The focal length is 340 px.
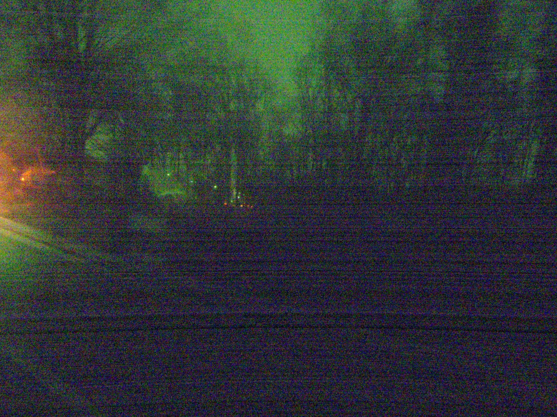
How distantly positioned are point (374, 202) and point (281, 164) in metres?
2.71

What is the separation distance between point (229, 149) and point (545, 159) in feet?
25.5

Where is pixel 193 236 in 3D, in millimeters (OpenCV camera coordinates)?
(-2426, 773, 10020)

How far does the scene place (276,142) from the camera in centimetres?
927

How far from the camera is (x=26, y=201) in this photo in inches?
761

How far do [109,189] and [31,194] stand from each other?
7.24m

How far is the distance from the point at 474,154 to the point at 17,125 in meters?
31.1

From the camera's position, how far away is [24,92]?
12.6 meters

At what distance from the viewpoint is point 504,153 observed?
790 centimetres

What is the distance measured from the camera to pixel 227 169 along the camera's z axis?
881 centimetres

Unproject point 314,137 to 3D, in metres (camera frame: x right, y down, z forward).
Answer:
(0.82, -1.52, 7.69)

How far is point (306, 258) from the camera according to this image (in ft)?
22.9

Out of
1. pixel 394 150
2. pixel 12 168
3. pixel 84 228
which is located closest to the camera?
pixel 394 150

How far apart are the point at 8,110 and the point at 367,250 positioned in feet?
103

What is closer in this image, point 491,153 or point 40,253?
point 40,253

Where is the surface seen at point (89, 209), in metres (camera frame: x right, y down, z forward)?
(-8.34, 0.04, 15.73)

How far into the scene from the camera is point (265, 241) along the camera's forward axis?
7332 millimetres

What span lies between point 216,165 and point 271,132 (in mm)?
1702

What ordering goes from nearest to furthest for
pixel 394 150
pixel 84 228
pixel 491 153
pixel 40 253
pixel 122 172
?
pixel 40 253 → pixel 491 153 → pixel 394 150 → pixel 84 228 → pixel 122 172

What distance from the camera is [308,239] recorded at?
707cm

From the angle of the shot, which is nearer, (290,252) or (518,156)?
(290,252)

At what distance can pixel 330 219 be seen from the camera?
706 centimetres
